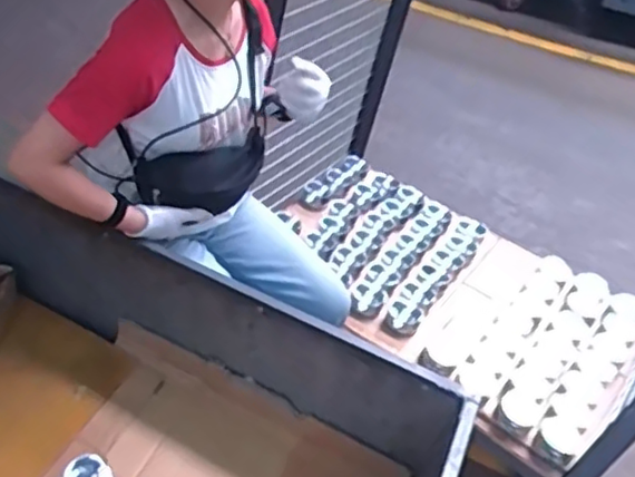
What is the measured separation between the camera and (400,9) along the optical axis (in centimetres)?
200.5

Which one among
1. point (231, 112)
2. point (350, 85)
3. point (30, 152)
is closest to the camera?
point (30, 152)

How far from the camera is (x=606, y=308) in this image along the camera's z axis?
2020 mm

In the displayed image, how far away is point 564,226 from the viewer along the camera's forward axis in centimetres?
269.9

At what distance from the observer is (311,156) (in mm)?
2132

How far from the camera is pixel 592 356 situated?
189.3cm

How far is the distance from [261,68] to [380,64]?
884mm

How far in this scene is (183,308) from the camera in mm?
1284

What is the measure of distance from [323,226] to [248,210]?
61.4 centimetres

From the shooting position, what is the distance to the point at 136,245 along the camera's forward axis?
4.025 feet

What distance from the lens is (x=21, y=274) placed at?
1344 mm

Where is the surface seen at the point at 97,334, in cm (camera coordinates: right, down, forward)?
(-43.9, 19.2, 136.3)

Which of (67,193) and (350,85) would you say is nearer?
(67,193)

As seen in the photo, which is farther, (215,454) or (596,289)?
(596,289)

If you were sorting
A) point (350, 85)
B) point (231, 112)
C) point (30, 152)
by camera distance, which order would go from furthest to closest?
point (350, 85)
point (231, 112)
point (30, 152)

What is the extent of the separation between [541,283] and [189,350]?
1.115 m

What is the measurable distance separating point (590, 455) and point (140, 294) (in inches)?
39.30

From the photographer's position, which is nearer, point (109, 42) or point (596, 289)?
point (109, 42)

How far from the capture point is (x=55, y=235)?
4.049 ft

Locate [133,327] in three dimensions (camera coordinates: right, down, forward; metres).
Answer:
(-0.359, 0.172, 1.339)

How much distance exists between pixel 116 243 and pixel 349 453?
0.548 metres

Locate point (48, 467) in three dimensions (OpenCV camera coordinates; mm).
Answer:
(-447, 380, 1132)

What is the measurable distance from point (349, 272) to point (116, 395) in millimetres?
810
